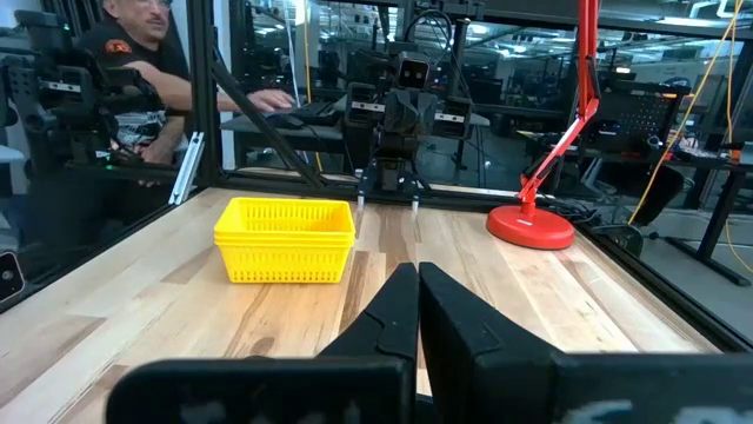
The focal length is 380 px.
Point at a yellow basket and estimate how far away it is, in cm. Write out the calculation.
Location: (284, 237)
Edges: (215, 240), (353, 240)
Apparent span = 353 - 215 = 138 px
Physical span ≈ 14.9 cm
Distance = focal length × physical span / apparent span = 380 × 14.9 / 138 = 41.0 cm
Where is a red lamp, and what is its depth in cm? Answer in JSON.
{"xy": [526, 225], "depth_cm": 64.8}
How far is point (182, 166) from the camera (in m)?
0.70
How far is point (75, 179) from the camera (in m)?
0.78
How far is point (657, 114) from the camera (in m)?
2.17
